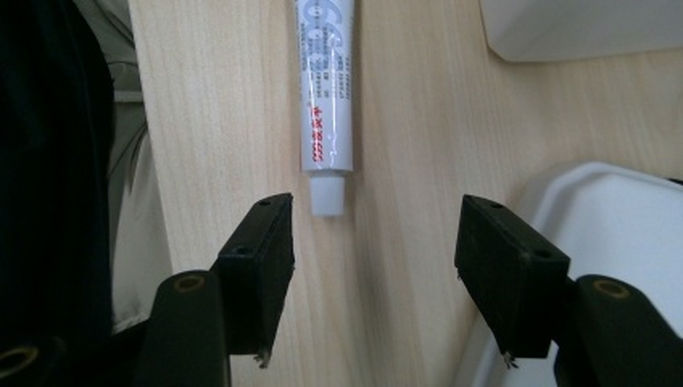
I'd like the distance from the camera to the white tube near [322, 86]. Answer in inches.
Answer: 5.5 in
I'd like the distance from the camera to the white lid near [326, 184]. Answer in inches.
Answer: 5.6 in
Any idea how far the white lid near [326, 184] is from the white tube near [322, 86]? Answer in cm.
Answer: 3.9 cm
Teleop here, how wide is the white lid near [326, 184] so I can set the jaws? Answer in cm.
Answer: 1.3 cm
